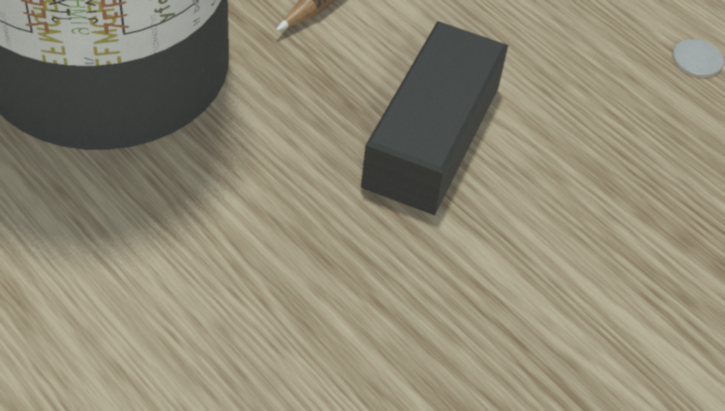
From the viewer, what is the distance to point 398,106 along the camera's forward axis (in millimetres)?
388

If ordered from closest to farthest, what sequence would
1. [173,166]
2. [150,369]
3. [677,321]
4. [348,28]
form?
1. [150,369]
2. [677,321]
3. [173,166]
4. [348,28]

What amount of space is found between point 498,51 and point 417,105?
4.0 cm

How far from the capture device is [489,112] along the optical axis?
1.386ft

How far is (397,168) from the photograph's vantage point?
1.246 feet

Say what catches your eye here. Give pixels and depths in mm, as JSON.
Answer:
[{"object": "block", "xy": [433, 117], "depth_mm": 386}]

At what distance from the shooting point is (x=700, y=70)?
0.441m

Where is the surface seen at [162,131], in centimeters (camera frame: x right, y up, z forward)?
(-6.8, 2.5, 40.2)

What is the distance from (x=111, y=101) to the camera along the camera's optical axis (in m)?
0.382

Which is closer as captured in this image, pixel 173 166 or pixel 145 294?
pixel 145 294

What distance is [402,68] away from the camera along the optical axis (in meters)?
0.433

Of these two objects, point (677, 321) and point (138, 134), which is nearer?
point (677, 321)

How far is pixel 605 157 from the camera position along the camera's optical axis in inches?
16.27

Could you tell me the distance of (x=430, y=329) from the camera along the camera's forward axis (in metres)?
0.364

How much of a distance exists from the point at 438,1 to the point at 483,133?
2.72 inches

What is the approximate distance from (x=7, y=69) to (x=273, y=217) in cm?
9.7

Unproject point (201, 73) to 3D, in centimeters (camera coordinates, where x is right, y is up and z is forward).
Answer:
(-5.4, 4.4, 39.8)

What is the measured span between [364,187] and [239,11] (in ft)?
0.319
